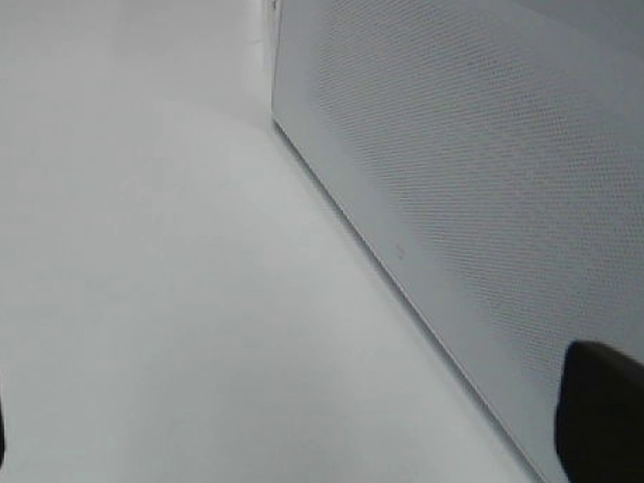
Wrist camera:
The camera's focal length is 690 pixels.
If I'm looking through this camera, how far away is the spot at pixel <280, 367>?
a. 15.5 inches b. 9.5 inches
a
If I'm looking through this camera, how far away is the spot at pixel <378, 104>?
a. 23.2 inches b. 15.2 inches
b
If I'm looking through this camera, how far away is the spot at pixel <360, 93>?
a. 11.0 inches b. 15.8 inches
b
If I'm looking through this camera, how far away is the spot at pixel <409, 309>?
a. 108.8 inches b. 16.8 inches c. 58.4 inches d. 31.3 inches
b
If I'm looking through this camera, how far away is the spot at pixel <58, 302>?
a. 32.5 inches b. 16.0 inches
b
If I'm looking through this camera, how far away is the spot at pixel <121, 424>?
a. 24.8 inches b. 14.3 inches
b
